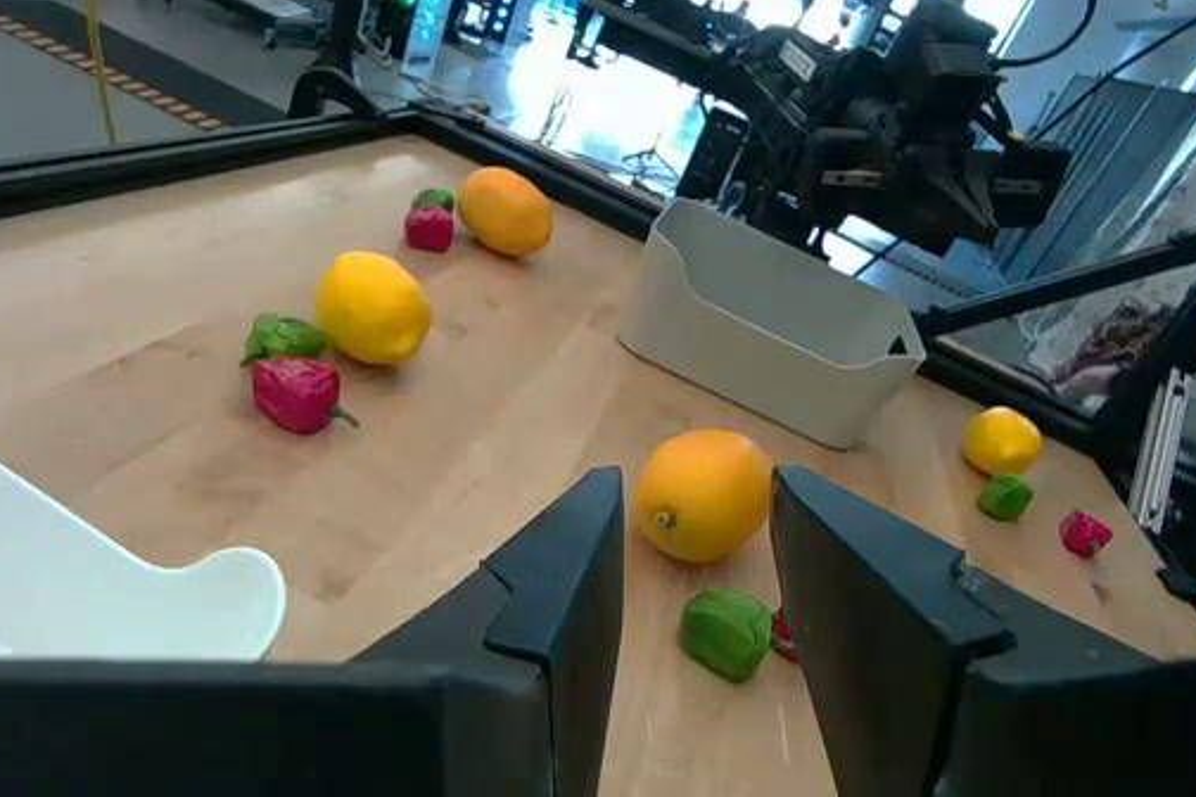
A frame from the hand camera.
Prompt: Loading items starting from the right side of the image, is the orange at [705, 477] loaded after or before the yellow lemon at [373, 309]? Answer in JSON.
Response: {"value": "before"}

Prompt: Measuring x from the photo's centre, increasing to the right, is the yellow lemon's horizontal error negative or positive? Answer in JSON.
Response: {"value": "negative"}

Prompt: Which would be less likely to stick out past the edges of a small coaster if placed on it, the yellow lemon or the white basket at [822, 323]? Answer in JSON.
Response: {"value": "the yellow lemon"}

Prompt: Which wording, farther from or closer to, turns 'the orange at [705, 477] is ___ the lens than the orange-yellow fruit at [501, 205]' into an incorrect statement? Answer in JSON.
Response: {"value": "farther from"}

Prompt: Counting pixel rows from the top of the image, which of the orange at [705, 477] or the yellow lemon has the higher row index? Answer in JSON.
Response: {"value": "the orange"}

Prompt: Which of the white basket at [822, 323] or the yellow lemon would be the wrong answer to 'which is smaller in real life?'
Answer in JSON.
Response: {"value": "the white basket"}

